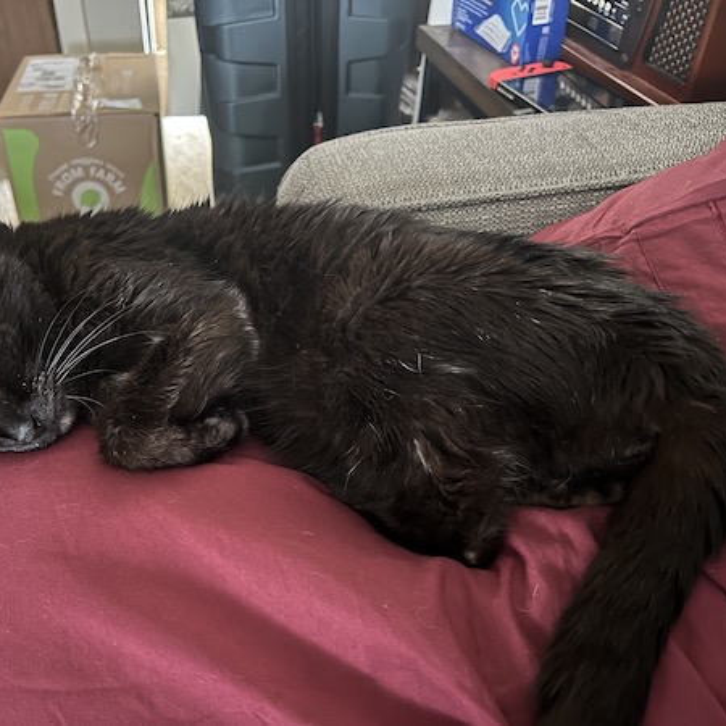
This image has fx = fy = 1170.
1. Now find how far the spot at (429, 371) is from the cardboard box @ (84, 133). Give it in mm.
991 millimetres
2. i need the depth for the spot at (141, 612)
Give it in mm.
935 millimetres
3. Quick one: depth of the cardboard box @ (84, 133), in mm?
1901 millimetres
4. please estimate depth for the spot at (225, 613)
Give it in mm.
944 millimetres
5. distance camera the spot at (639, 326)
Give it in mm.
1075 millimetres
6. The spot at (141, 612) is how far from the spot at (225, 613), in mm?
67 millimetres
